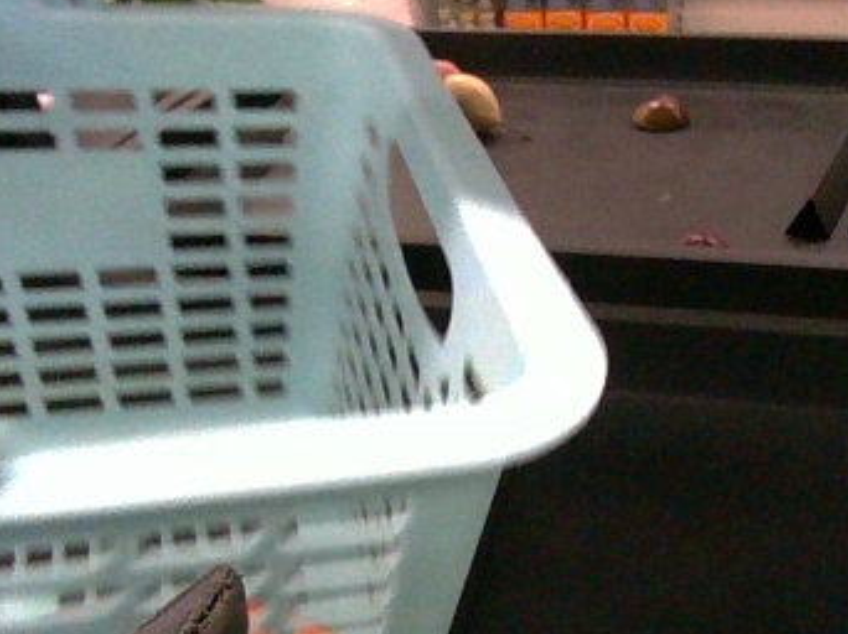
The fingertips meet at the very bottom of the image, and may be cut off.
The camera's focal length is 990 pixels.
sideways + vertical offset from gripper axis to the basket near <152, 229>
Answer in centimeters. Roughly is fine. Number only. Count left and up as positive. [+18, -8]
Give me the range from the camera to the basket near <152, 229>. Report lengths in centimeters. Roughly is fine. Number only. 40
